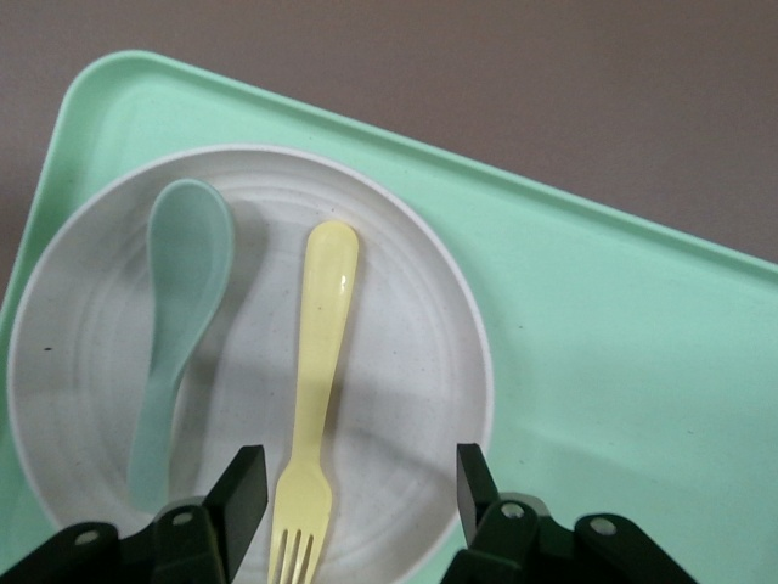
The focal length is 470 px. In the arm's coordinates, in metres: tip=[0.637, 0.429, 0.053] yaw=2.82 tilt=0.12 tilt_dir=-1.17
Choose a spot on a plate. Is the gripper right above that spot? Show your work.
Plate: pixel (415, 386)
Spot straight below the gripper: (375, 424)
Error right in the image ≈ 0.017 m
Error up in the image ≈ 0.017 m
Image right, in the arm's axes = (cos(yaw), sin(yaw)) = (cos(2.82), sin(2.82)) = (-0.949, 0.316)
Image up, in the arm's axes = (-sin(yaw), cos(yaw)) = (-0.316, -0.949)
Move = error right * image right + error up * image up = 0.017 * (-0.949, 0.316) + 0.017 * (-0.316, -0.949) = (-0.022, -0.011) m
Goal = tip + move = (0.637, 0.429) + (-0.022, -0.011) = (0.615, 0.418) m
Length of the move = sqrt((-0.022)^2 + (-0.011)^2) = 0.025 m
Lined up (within 0.02 m)? 0.025 >= 0.02, so no
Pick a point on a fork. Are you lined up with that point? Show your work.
Fork: pixel (304, 493)
Spot straight below the gripper: (375, 424)
Error right in the image ≈ -0.030 m
Error up in the image ≈ -0.027 m
Image right, in the arm's axes = (cos(yaw), sin(yaw)) = (cos(2.82), sin(2.82)) = (-0.949, 0.316)
Image up, in the arm's axes = (-sin(yaw), cos(yaw)) = (-0.316, -0.949)
Move = error right * image right + error up * image up = -0.030 * (-0.949, 0.316) + (-0.027) * (-0.316, -0.949) = (0.037, 0.016) m
Goal = tip + move = (0.637, 0.429) + (0.037, 0.016) = (0.674, 0.445) m
Length of the move = sqrt(0.037^2 + 0.016^2) = 0.040 m
Lined up (within 0.02 m)? 0.040 >= 0.02, so no
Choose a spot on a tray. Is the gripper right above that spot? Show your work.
Tray: pixel (633, 329)
Spot straight below the gripper: (375, 424)
Error right in the image ≈ 0.113 m
Error up in the image ≈ 0.043 m
Image right, in the arm's axes = (cos(yaw), sin(yaw)) = (cos(2.82), sin(2.82)) = (-0.949, 0.316)
Image up, in the arm's axes = (-sin(yaw), cos(yaw)) = (-0.316, -0.949)
Move = error right * image right + error up * image up = 0.113 * (-0.949, 0.316) + 0.043 * (-0.316, -0.949) = (-0.121, -0.005) m
Goal = tip + move = (0.637, 0.429) + (-0.121, -0.005) = (0.516, 0.424) m
Length of the move = sqrt((-0.121)^2 + (-0.005)^2) = 0.121 m
Lined up (within 0.02 m)? 0.121 >= 0.02, so no
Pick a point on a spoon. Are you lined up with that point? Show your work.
Spoon: pixel (190, 234)
Spot straight below the gripper: (375, 424)
Error right in the image ≈ -0.073 m
Error up in the image ≈ 0.084 m
Image right, in the arm's axes = (cos(yaw), sin(yaw)) = (cos(2.82), sin(2.82)) = (-0.949, 0.316)
Image up, in the arm's axes = (-sin(yaw), cos(yaw)) = (-0.316, -0.949)
Move = error right * image right + error up * image up = -0.073 * (-0.949, 0.316) + 0.084 * (-0.316, -0.949) = (0.043, -0.103) m
Goal = tip + move = (0.637, 0.429) + (0.043, -0.103) = (0.680, 0.326) m
Length of the move = sqrt(0.043^2 + (-0.103)^2) = 0.112 m
Lined up (within 0.02 m)? 0.112 >= 0.02, so no
